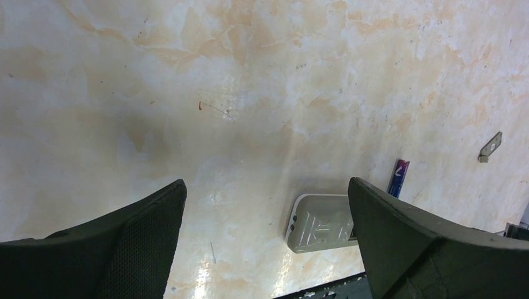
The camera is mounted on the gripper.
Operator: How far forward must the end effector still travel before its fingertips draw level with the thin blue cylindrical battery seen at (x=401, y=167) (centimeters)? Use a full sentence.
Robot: Along the tool axis, the thin blue cylindrical battery seen at (x=401, y=167) sits beyond the tool tip by 8.4 centimeters.
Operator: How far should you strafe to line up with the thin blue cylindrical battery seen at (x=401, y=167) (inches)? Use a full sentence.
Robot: The TCP must translate sideways to align with the thin blue cylindrical battery seen at (x=401, y=167), by 5.4 inches to the right.
